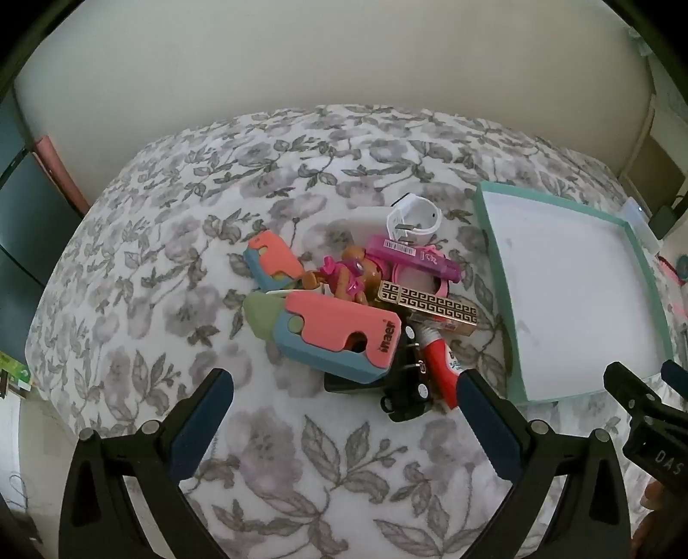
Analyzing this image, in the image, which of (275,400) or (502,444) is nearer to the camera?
(502,444)

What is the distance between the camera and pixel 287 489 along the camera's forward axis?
156mm

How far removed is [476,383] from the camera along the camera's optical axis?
3.56 inches

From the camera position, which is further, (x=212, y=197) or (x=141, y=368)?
(x=212, y=197)

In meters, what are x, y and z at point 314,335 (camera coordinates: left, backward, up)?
(0.016, -0.144, -0.022)

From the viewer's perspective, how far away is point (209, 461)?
0.168 m

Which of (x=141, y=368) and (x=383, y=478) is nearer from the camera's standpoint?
(x=383, y=478)

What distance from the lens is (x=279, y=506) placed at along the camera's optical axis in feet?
0.487

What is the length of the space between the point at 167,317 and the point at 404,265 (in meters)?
0.244

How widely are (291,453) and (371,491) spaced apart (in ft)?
0.218

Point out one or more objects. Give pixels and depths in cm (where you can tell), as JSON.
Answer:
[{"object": "gold patterned box", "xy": [430, 306], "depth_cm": 18.6}, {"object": "large pink-and-blue toy", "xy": [339, 339], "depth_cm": 14.1}, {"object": "white band", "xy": [412, 222]}, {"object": "black toy car", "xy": [409, 387], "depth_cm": 16.0}, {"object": "purple tube", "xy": [412, 256], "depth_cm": 20.2}, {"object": "red bottle", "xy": [440, 366], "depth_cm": 17.4}]

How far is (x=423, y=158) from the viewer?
0.320 metres

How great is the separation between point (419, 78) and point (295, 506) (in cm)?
65.7

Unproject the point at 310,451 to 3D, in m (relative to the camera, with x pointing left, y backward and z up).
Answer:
(0.024, -0.171, -0.116)

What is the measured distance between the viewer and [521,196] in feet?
0.812

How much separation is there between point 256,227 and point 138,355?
7.91 inches

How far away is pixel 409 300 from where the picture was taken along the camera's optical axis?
18.8 centimetres

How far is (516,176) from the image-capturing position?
0.955 feet
